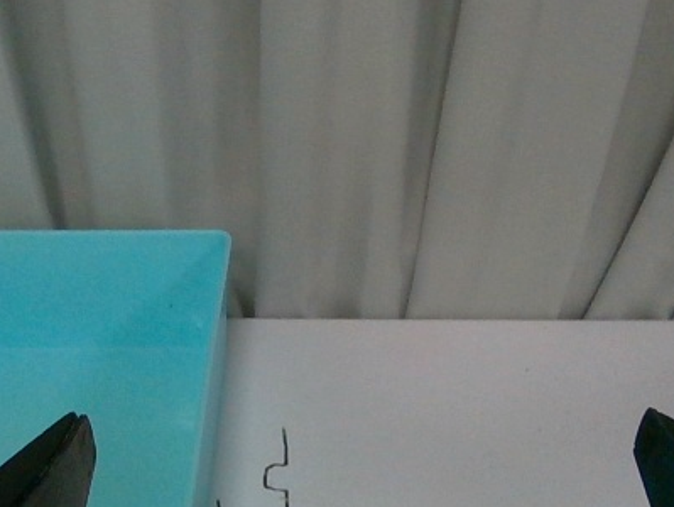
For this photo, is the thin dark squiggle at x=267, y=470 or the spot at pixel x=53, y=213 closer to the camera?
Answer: thin dark squiggle at x=267, y=470
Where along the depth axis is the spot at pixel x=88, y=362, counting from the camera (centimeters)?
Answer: 49.4
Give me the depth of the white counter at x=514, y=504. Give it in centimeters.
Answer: 41.2
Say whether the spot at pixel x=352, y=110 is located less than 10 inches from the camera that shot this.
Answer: no
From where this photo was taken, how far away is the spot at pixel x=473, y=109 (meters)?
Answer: 0.461
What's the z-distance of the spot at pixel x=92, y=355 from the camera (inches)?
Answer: 19.7
